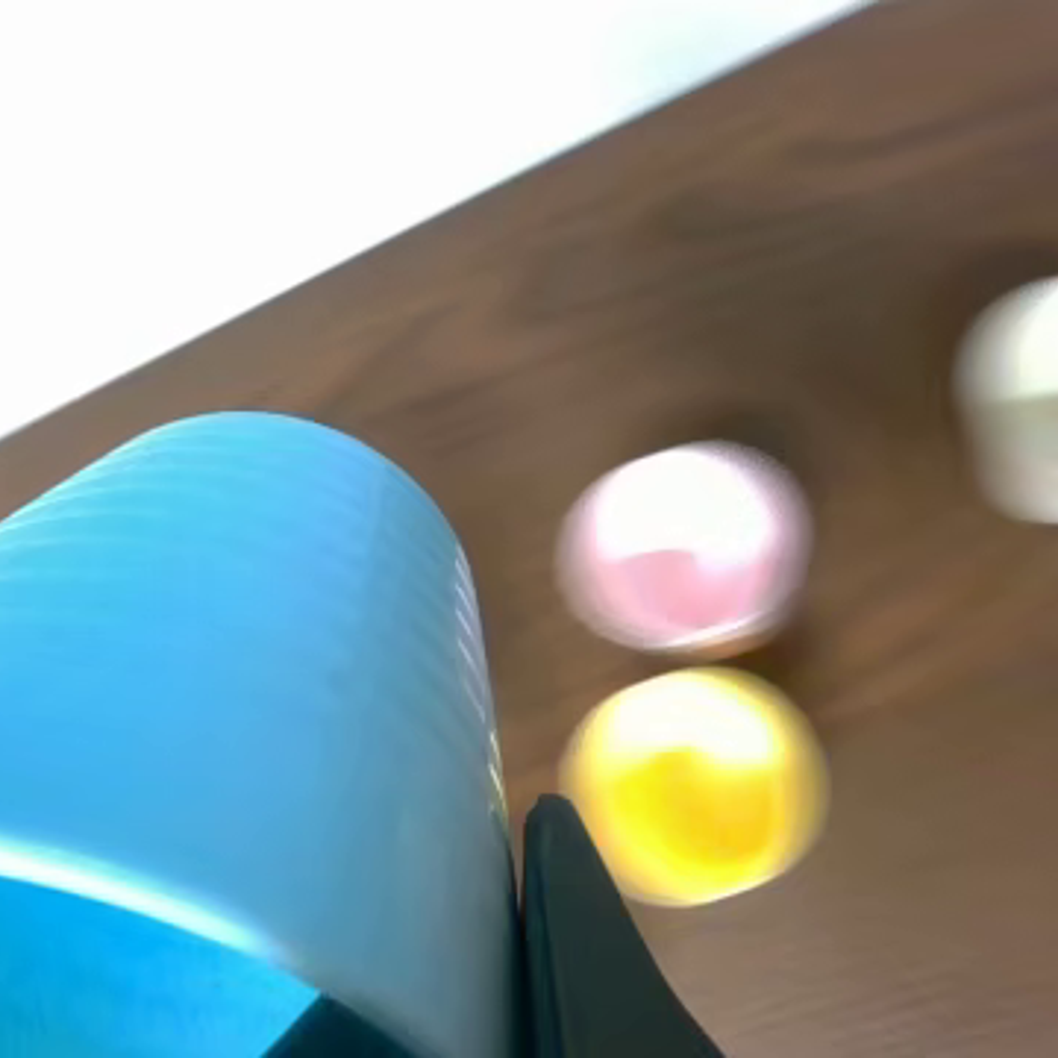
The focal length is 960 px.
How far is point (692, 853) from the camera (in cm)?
33.2
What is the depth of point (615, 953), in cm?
6.7
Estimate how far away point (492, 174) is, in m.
0.53
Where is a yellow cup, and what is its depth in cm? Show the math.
Location: (695, 777)
Edges: (648, 678), (751, 886)
Size in pixels = sqrt((751 - 648)^2 + (886 - 678)^2) = 232 px
Actual size: about 7.7 cm
Depth = focal length * actual size / size in pixels = 960 * 7.7 / 232 = 31.9 cm
